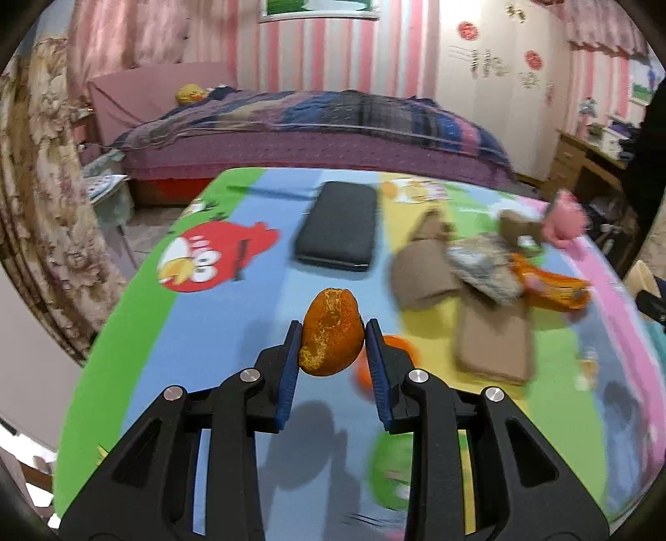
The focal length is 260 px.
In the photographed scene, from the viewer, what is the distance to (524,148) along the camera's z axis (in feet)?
6.243

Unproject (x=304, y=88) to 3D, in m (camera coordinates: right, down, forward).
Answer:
(-0.321, -2.004, 2.415)

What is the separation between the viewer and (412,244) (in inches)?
8.38

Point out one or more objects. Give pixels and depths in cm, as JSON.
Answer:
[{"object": "cartoon-print tablecloth", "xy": [233, 324], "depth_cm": 18.4}, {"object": "bed", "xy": [316, 137], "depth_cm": 95.9}]

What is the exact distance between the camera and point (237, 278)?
222 millimetres

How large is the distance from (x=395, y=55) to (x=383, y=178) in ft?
9.082

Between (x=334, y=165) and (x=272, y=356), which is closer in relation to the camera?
(x=272, y=356)

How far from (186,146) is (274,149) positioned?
46.8 centimetres

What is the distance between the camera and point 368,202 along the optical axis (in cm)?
30.0

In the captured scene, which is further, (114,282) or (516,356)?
(114,282)

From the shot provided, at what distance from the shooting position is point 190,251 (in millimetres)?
247

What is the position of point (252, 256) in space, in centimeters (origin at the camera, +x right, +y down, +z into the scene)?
(-7.9, -0.8, 24.6)

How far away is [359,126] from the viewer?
91.9 centimetres

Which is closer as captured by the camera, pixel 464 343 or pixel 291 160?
pixel 464 343

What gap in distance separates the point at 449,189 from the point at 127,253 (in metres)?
1.013

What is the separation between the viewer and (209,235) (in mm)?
271

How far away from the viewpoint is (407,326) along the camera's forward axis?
0.619 feet

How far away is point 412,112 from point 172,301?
3.689ft
